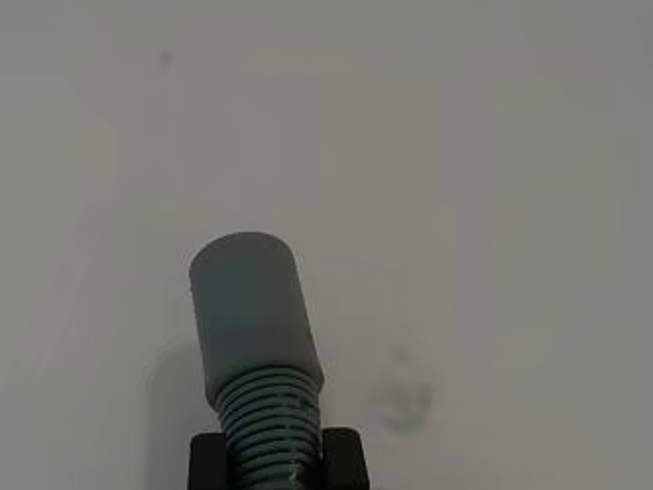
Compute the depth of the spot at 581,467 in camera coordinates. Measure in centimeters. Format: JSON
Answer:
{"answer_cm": 22.1}
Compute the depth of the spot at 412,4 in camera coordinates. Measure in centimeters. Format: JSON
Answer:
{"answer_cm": 34.5}
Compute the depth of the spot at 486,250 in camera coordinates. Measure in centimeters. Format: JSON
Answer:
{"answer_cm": 26.7}
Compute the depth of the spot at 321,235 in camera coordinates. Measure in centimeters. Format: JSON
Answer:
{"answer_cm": 26.5}
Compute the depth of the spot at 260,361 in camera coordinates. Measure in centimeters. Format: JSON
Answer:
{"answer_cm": 17.0}
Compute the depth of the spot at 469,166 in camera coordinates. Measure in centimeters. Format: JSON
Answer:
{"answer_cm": 28.9}
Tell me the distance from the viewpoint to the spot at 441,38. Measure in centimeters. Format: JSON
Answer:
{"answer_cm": 33.3}
